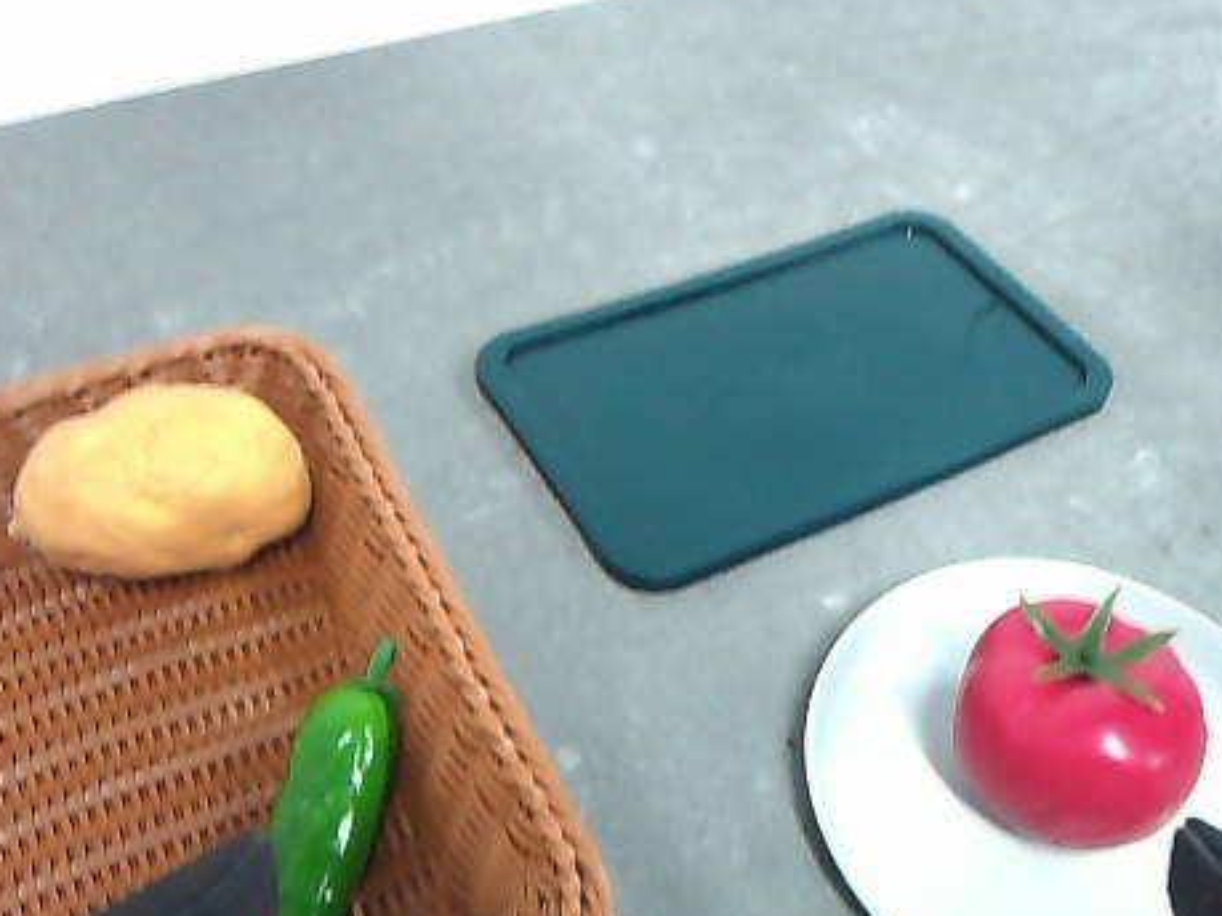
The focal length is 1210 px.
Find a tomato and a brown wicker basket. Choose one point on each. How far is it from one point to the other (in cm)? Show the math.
Tomato: at (1076, 701), depth ≈ 38.1 cm
Brown wicker basket: at (65, 728), depth ≈ 40.6 cm
Difference across the image ≈ 33.1 cm
Depth difference = 40.6 − 38.1 = 2.5 cm
Distance = √(difference across the image² + depth difference²) = √(33.1² + 2.5²) = 33.2 cm
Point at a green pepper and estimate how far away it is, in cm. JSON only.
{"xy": [326, 813], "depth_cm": 36.2}
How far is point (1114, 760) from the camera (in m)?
0.37
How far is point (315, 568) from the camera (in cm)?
45.3
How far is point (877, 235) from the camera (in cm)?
64.0
